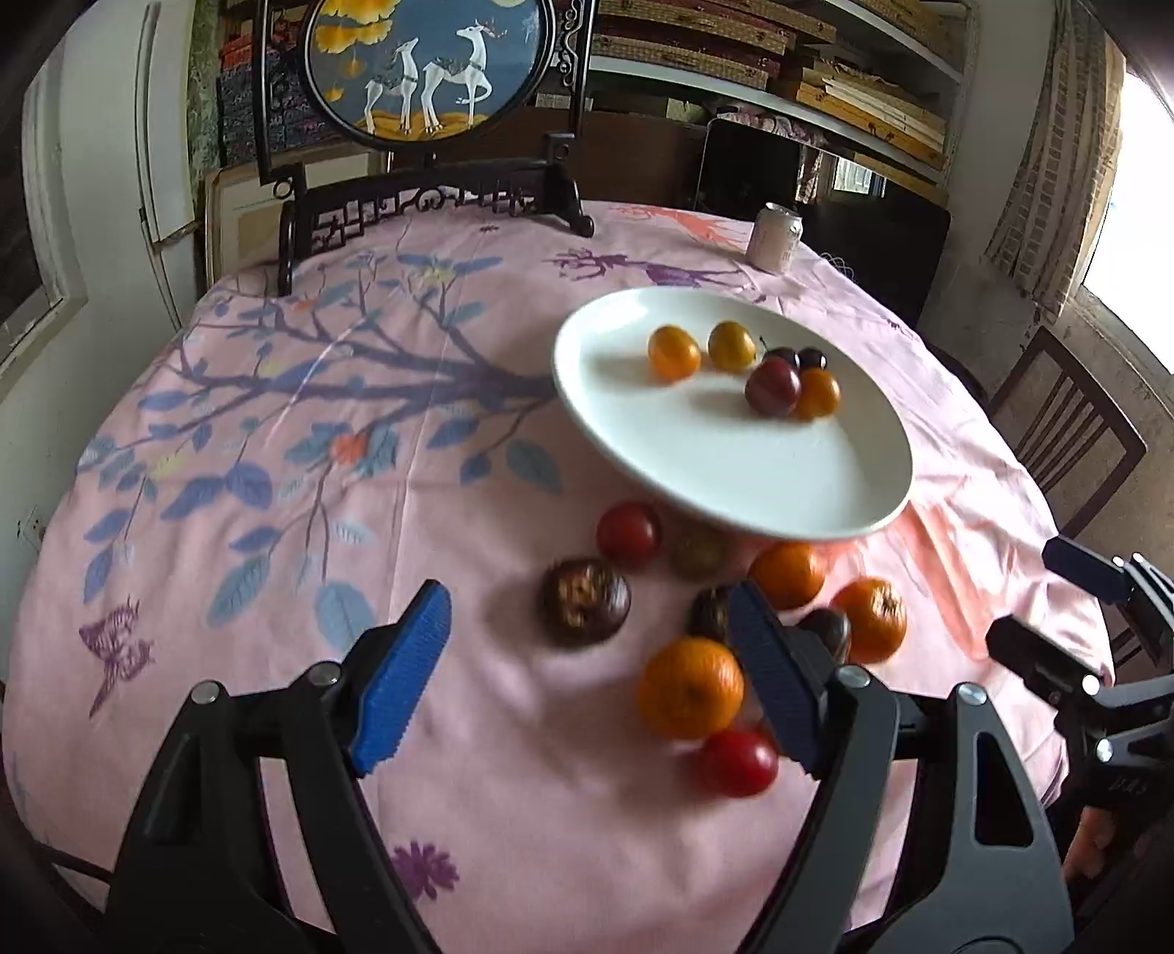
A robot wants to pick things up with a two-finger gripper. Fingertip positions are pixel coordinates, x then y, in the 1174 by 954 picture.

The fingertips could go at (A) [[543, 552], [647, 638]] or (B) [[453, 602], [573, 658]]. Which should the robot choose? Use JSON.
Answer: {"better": "A", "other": "slips"}

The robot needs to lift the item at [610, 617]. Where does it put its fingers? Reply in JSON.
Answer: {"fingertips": [[517, 588], [651, 622]]}

